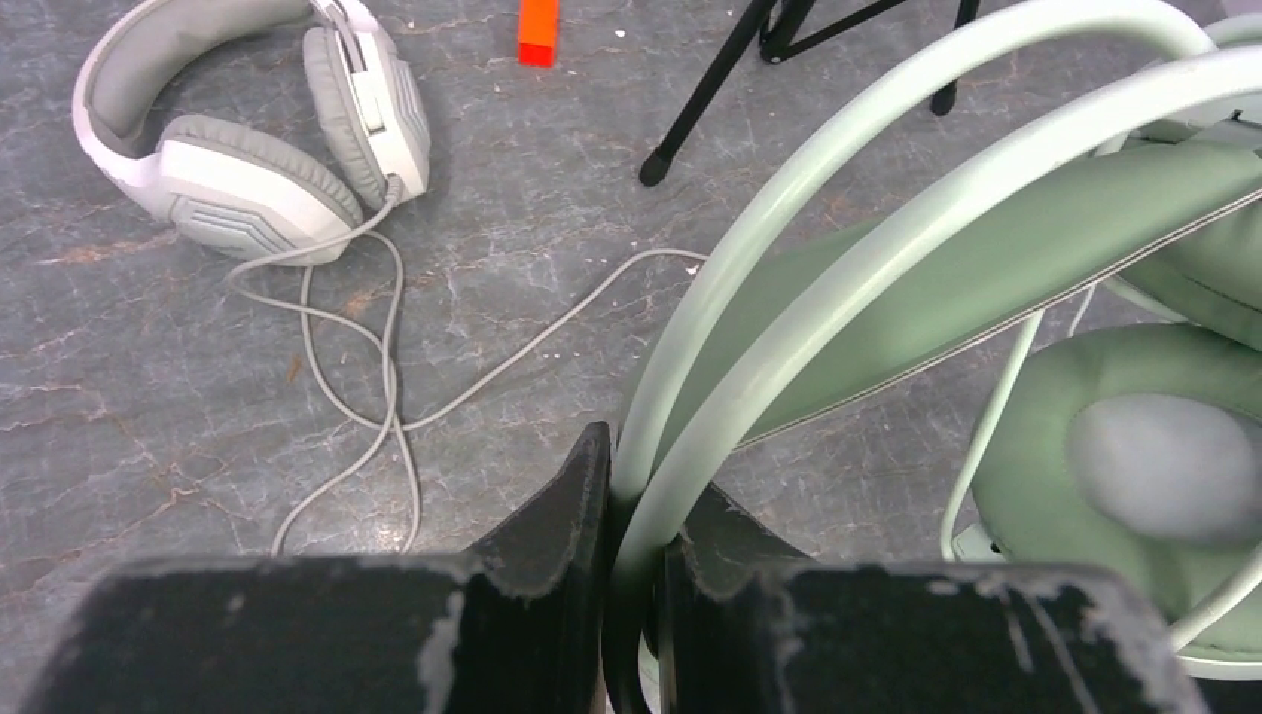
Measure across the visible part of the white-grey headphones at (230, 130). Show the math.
True span ≈ 19.4 cm
Edge pixels: (75, 130), (427, 130)
Apparent span = 427 − 75 = 352 px
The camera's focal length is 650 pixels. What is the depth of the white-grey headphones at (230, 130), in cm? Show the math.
Depth = focal length × true span / apparent span = 650 × 19.4 / 352 = 35.8 cm
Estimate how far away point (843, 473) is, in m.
0.458
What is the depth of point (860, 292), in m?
0.081
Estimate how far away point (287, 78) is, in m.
0.447
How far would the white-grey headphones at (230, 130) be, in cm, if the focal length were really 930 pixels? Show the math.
Depth = focal length × true span / apparent span = 930 × 19.4 / 352 = 51.3 cm
